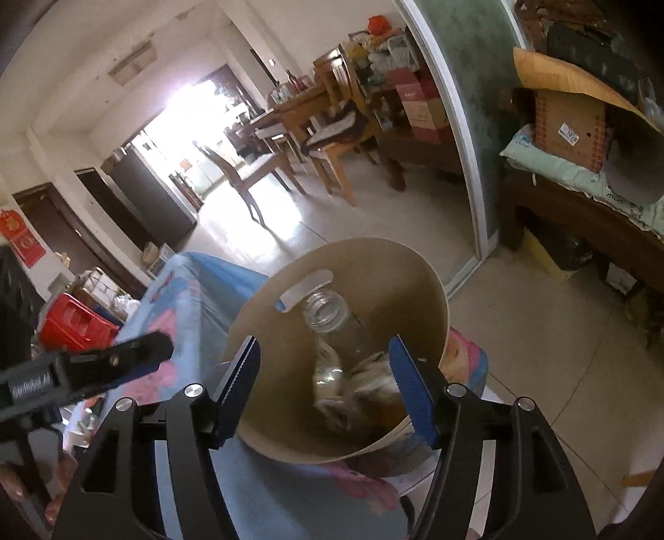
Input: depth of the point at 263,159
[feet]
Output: 6.7 ft
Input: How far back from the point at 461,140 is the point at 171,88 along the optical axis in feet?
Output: 8.0 ft
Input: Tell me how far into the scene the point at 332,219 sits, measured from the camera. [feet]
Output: 5.4 ft
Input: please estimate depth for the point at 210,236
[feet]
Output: 9.4 ft
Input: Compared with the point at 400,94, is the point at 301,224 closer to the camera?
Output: nope
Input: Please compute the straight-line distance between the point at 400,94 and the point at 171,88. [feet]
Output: 15.3 ft
